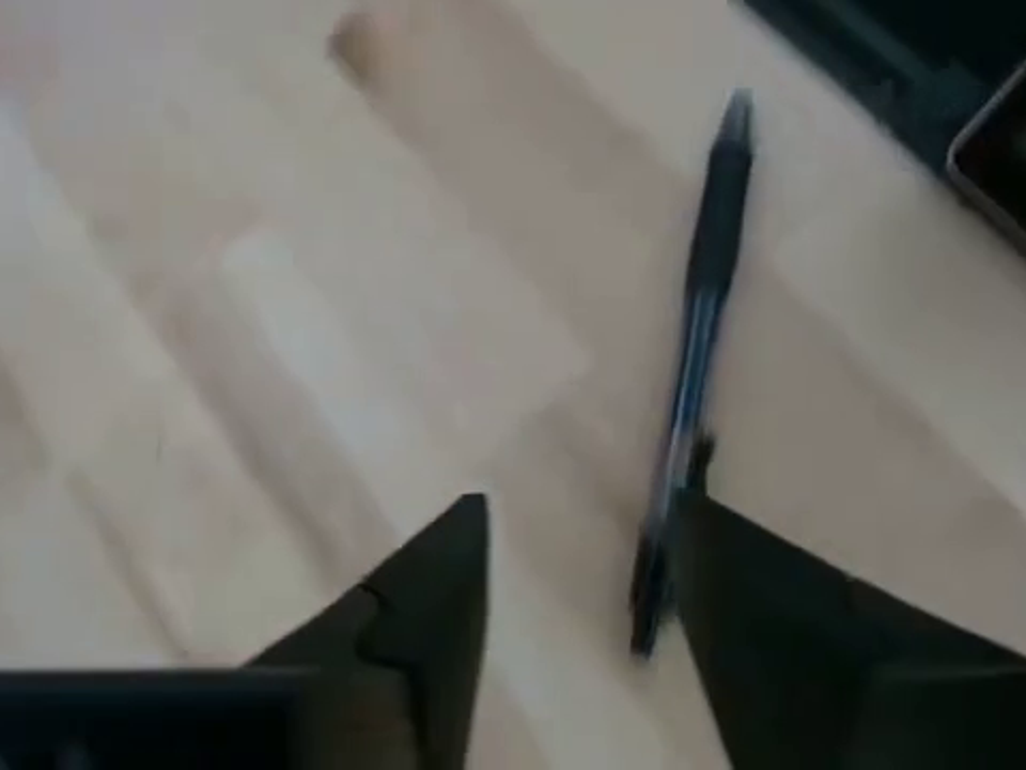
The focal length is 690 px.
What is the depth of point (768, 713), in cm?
7.4
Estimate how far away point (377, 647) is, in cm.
6.1
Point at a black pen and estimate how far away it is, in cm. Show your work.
Position in the image: (714, 244)
Endpoints: (647, 656), (745, 93)
Apparent size = √((745 − 647)² + (656 − 93)²) = 571 px
Real size ≈ 15.0 cm
Distance = focal length × real size / apparent size = 690 × 15.0 / 571 = 18.1 cm
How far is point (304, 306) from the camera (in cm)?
20.7
